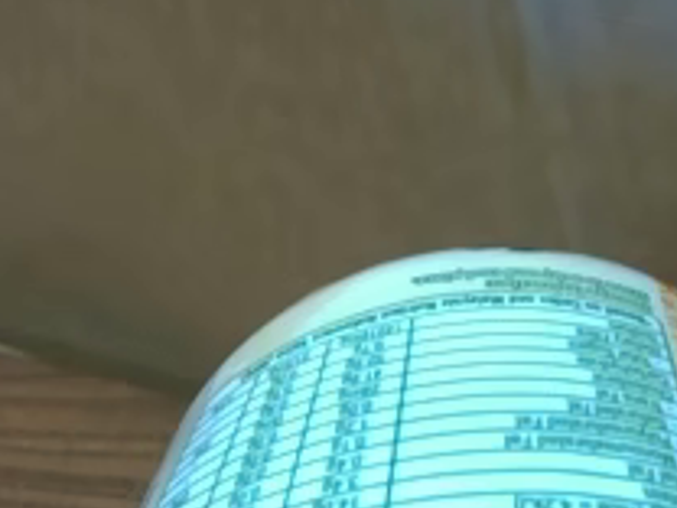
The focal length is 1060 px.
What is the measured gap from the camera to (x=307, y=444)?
3.14 inches

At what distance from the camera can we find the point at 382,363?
85 millimetres

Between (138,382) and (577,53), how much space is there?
0.218m

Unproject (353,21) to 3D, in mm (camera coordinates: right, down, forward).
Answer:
(4, -43, 200)

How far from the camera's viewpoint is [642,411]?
0.251ft

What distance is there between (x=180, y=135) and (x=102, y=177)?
0.136 ft

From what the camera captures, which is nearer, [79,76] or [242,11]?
[242,11]

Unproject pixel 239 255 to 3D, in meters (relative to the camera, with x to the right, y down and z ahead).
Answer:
(-0.024, 0.001, 0.281)

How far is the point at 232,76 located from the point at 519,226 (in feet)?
0.225

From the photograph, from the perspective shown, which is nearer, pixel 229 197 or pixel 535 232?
pixel 535 232

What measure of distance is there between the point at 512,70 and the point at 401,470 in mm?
125

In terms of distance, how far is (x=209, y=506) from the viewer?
0.081 meters

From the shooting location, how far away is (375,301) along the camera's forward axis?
0.306ft

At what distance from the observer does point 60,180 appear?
0.304 m

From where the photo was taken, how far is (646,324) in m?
0.087

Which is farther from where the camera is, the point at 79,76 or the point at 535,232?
the point at 79,76

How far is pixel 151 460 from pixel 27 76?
0.108 meters

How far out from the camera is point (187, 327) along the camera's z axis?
0.323m

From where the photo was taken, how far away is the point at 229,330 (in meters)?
0.309

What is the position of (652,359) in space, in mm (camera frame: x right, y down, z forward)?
(26, 9, 83)

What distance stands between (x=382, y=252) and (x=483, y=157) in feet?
0.157
